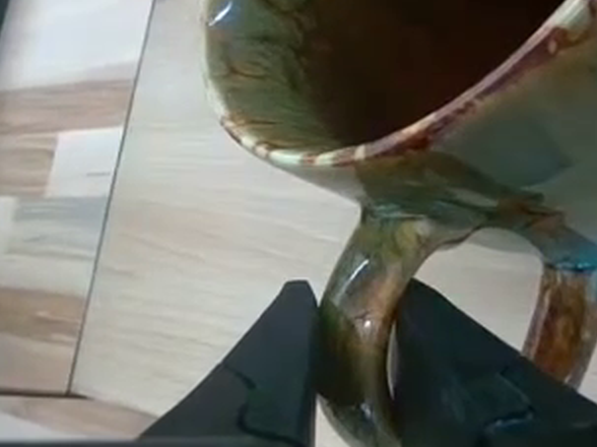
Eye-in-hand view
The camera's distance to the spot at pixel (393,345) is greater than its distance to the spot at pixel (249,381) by 2.2 centimetres.
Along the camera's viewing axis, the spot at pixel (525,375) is 7.3 centimetres out.
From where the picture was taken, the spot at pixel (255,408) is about 6.4 centimetres away.
